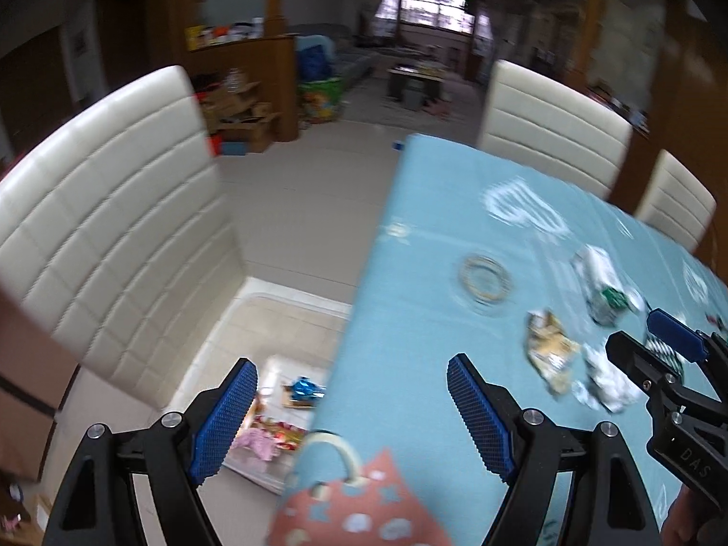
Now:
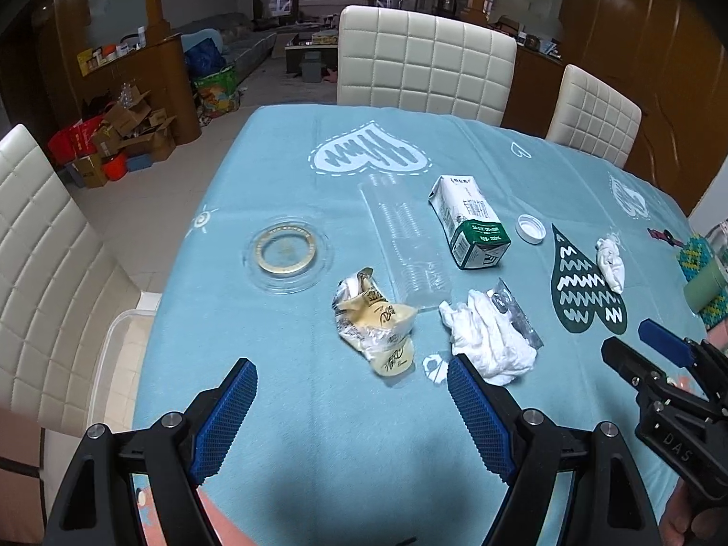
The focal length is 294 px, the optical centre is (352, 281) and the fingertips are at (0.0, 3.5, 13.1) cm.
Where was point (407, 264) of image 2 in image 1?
[570, 310]
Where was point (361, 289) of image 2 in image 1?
[548, 323]
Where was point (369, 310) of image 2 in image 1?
[552, 340]
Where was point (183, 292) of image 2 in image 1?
[388, 296]
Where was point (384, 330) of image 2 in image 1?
[562, 358]
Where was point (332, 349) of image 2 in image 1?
[520, 367]
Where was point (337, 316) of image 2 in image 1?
[530, 341]
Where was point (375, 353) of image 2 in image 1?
[553, 374]
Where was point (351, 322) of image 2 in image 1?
[540, 347]
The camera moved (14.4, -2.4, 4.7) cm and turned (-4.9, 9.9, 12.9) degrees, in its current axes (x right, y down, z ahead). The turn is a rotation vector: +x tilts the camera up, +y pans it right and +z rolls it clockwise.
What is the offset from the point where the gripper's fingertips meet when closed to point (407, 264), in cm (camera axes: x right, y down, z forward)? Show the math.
Same point in image 1: (570, 310)
Lens distortion: too large to triangulate
Estimated depth ≈ 24.3 cm
Right of the camera = (x − centre x) × depth / focal length = (407 − 352) × 24.3 / 294 = 4.5 cm
Down from the camera = (y − centre y) × depth / focal length = (264 − 281) × 24.3 / 294 = -1.4 cm
From the fingertips = (right, down, depth) − fingertips = (4.5, -1.4, 24.3) − (0.0, 3.5, 13.1) = (4.5, -4.9, 11.2) cm
Between the fingers? no
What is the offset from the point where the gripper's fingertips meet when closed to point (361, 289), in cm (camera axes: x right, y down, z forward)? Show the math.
Same point in image 1: (548, 323)
Lens distortion: too large to triangulate
Estimated depth ≈ 22.0 cm
Right of the camera = (x − centre x) × depth / focal length = (361 − 352) × 22.0 / 294 = 0.7 cm
Down from the camera = (y − centre y) × depth / focal length = (289 − 281) × 22.0 / 294 = 0.6 cm
From the fingertips = (right, down, depth) − fingertips = (0.7, 0.6, 22.0) − (0.0, 3.5, 13.1) = (0.7, -2.9, 8.9) cm
Between the fingers? no
